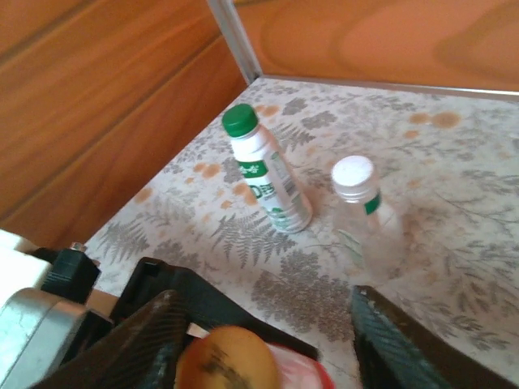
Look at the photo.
- How many m is the white bottle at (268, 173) from the camera along each axis? The axes are x right, y down, z forward; give signed x, y, z.
= (0.009, -0.029, 0.383)
